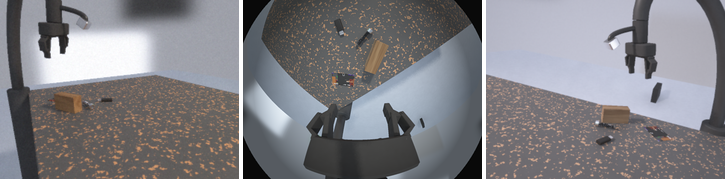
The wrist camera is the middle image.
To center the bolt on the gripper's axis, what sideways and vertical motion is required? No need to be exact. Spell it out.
Right: one centimetre, up: eleven centimetres.
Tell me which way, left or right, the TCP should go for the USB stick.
Left.
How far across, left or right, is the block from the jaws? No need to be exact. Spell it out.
Right: four centimetres.
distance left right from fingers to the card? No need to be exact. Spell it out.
Left: six centimetres.
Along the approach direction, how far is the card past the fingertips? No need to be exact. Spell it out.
Eighteen centimetres.
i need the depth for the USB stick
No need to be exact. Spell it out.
Seventeen centimetres.
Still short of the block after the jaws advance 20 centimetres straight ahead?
No.
